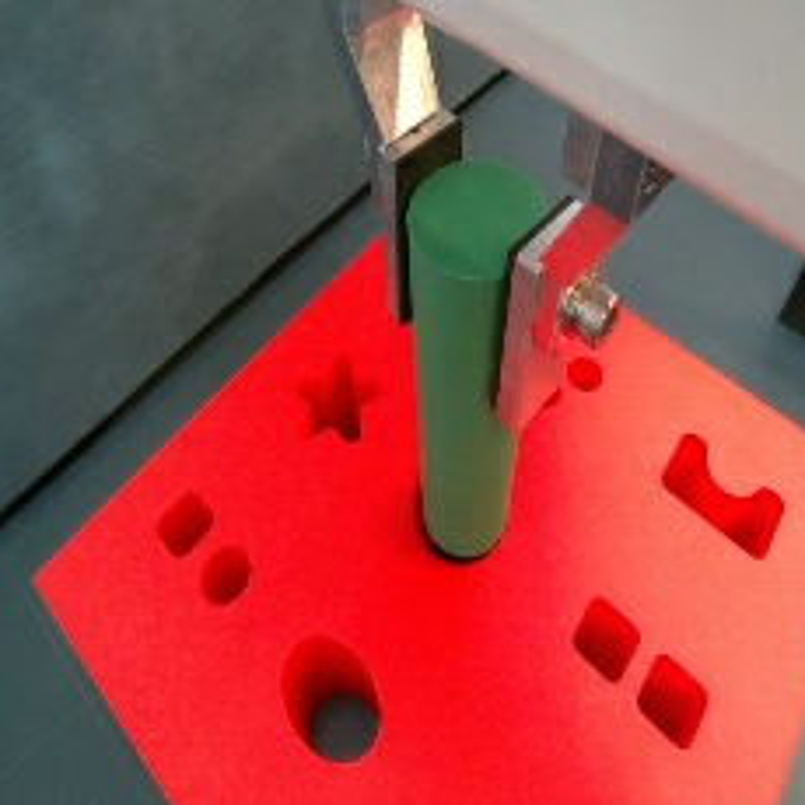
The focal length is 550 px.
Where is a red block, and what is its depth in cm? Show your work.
Location: (785, 649)
Edge pixels: (111, 501), (798, 722)
Apparent size = √((798 − 111)² + (722 − 501)²) = 722 px
Actual size ≈ 25.0 cm
Depth = focal length × actual size ÷ apparent size = 550 × 25.0 ÷ 722 = 19.0 cm
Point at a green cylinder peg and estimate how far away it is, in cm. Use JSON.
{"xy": [470, 386], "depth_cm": 13.9}
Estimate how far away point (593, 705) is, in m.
0.18
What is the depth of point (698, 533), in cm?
20.3
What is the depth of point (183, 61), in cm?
30.3
